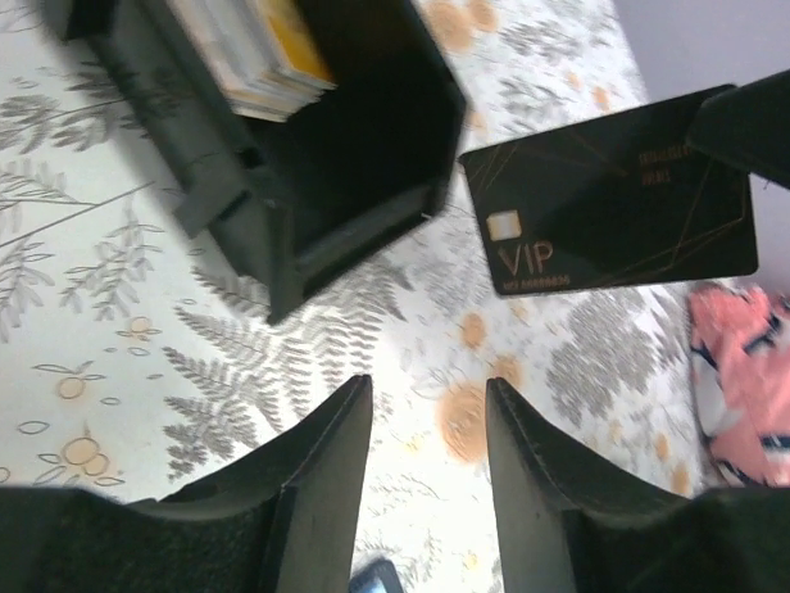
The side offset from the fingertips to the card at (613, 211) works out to 52 millimetres to the right.
